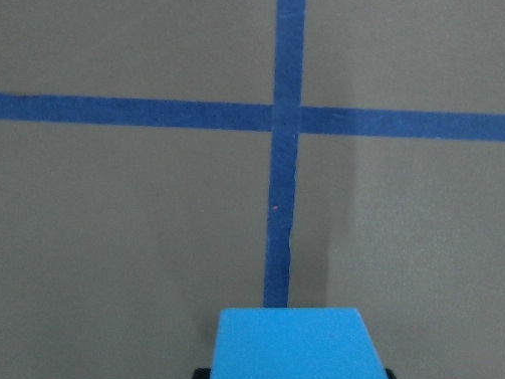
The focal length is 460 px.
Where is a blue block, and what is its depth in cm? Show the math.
Pixel: (293, 342)
Endpoints: (215, 344), (372, 344)
Size in the image = 372 − 215 = 157 px
Real size ≈ 4.7 cm
Distance from the camera = focal length × real size ÷ size in the image = 460 × 4.7 ÷ 157 = 13.8 cm
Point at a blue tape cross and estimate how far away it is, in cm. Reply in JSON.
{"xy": [287, 116], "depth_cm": 16.8}
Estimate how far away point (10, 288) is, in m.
0.182
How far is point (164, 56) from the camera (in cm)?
16.4
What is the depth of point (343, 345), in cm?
13.8
